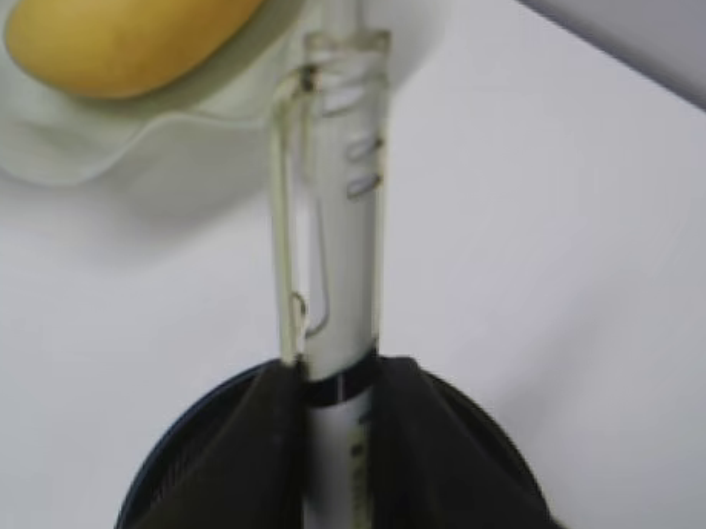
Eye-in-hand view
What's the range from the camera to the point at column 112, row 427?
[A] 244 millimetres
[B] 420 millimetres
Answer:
[A] 244 millimetres
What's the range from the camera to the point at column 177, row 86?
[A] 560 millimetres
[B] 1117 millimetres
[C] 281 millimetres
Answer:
[C] 281 millimetres
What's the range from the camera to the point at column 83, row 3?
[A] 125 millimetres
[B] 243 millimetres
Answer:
[B] 243 millimetres
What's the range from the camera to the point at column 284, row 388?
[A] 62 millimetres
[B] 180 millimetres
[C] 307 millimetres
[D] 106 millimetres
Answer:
[D] 106 millimetres
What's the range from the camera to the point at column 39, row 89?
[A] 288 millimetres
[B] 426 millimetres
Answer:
[A] 288 millimetres
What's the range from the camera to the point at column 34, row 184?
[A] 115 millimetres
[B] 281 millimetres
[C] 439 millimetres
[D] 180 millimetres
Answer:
[B] 281 millimetres
